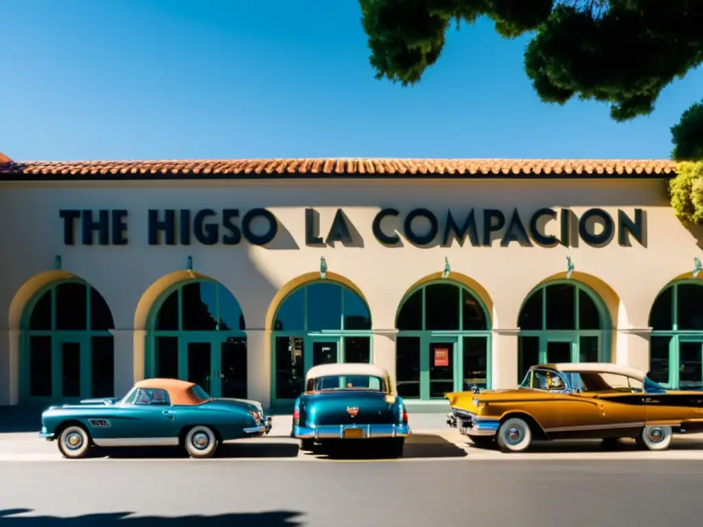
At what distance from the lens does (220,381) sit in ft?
51.7

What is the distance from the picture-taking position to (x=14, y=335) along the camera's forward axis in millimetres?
15539

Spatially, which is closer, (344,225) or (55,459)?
(55,459)

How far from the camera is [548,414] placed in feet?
34.2

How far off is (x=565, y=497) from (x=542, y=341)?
8.50 meters

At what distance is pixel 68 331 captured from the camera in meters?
15.9

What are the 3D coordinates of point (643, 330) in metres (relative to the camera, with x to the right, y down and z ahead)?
(7.08, 1.62, 15.01)

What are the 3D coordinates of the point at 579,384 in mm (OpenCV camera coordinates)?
(3932, 2094, 10703)

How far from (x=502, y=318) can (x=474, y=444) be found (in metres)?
4.49

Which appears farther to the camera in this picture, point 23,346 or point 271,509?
point 23,346

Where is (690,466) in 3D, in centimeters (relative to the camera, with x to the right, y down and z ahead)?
(518, 310, 948)

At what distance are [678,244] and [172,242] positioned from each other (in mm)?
12348

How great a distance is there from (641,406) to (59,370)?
1361cm

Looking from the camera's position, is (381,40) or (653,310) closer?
(381,40)

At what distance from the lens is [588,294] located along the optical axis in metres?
15.9

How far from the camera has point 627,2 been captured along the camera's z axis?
6430 millimetres

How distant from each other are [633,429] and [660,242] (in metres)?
6.32

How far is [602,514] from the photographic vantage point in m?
6.84

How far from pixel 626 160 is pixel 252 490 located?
44.6 ft

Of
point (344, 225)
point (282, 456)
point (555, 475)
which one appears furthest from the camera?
point (344, 225)

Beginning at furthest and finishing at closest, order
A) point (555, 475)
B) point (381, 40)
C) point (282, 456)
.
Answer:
point (282, 456) > point (555, 475) > point (381, 40)

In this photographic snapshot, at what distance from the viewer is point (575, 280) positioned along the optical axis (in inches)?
620

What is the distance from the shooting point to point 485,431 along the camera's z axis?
10352 millimetres
